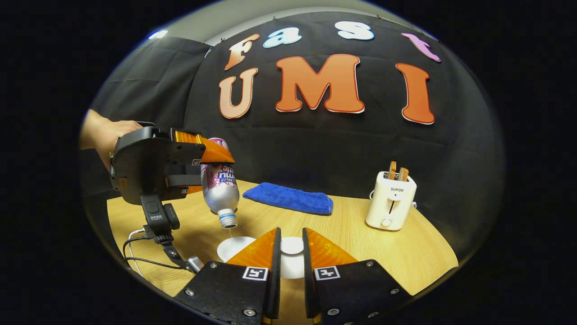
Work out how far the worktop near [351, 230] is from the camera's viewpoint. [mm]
approx. 345mm
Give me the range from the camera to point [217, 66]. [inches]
approx. 28.0in
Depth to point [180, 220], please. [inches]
approx. 13.2in
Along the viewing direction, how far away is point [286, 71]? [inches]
approx. 21.1in
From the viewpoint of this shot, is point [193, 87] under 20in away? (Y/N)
N
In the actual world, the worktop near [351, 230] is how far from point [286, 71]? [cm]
approx. 75.9cm
